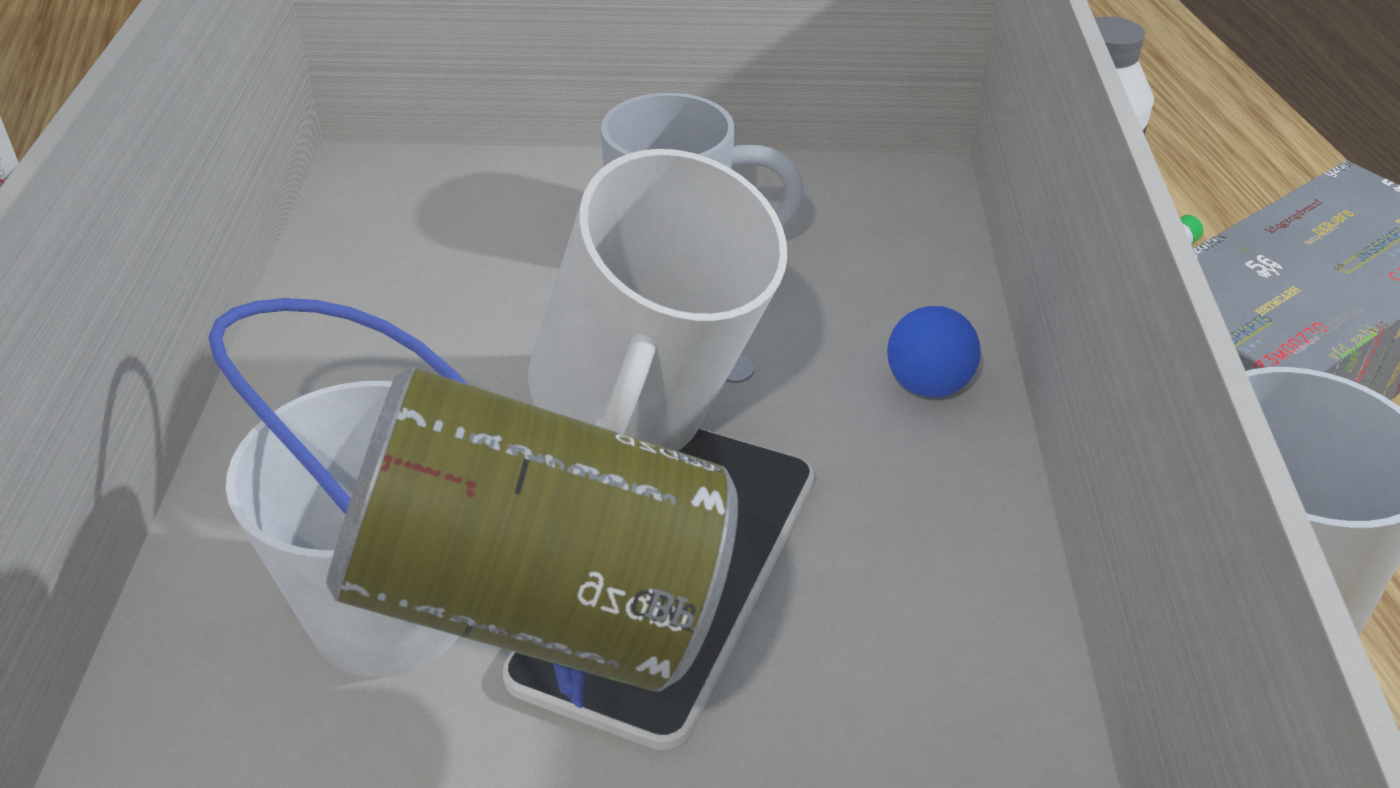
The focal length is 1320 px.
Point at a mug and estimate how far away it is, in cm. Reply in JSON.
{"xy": [674, 261], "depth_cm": 57.8}
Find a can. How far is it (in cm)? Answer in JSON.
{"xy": [535, 533], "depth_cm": 37.6}
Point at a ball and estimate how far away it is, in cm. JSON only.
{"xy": [933, 351], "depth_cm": 59.6}
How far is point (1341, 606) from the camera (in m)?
0.32
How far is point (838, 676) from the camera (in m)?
0.51
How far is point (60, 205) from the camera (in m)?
0.48
